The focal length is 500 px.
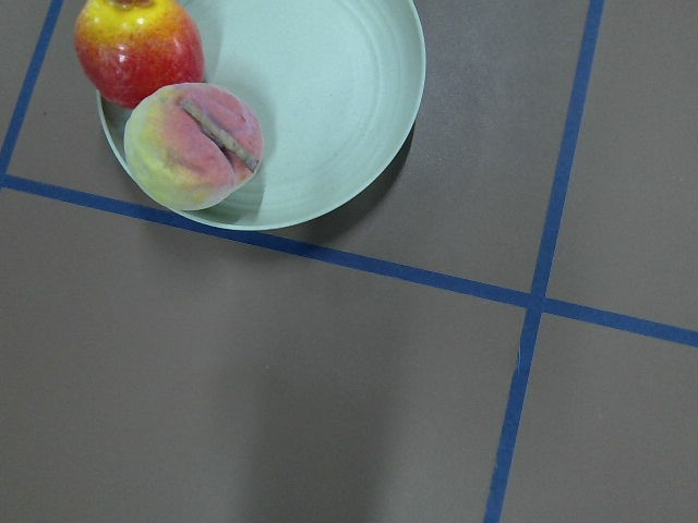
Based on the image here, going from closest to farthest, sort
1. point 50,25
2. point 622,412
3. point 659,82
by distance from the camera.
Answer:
point 622,412, point 659,82, point 50,25

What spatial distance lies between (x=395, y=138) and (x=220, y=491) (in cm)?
27.0

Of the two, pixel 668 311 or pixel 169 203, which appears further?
pixel 668 311

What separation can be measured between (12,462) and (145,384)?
11.0 centimetres

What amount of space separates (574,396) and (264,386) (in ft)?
0.691

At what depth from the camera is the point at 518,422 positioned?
33.8 cm

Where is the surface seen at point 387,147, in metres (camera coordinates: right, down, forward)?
(0.026, -0.077, 0.344)

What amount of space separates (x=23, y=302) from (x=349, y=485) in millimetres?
270

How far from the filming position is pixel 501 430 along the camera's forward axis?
0.338 metres

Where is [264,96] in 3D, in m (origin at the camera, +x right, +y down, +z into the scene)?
(-0.062, -0.120, 0.369)

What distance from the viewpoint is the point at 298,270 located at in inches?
14.11

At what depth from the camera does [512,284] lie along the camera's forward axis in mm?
348

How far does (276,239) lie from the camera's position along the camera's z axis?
0.362 meters

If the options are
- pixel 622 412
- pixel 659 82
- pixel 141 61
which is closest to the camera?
pixel 141 61

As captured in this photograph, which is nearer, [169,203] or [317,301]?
[169,203]

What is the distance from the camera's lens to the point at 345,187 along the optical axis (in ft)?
1.134

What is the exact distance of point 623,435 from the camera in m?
0.333

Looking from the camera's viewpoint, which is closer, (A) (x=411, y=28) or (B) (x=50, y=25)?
(A) (x=411, y=28)

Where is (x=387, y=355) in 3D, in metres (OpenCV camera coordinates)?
(0.027, 0.067, 0.348)

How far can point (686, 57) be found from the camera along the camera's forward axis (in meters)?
0.358

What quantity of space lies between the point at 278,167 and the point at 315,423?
182mm

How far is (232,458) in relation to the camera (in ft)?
1.138

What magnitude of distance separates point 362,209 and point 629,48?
8.87 inches
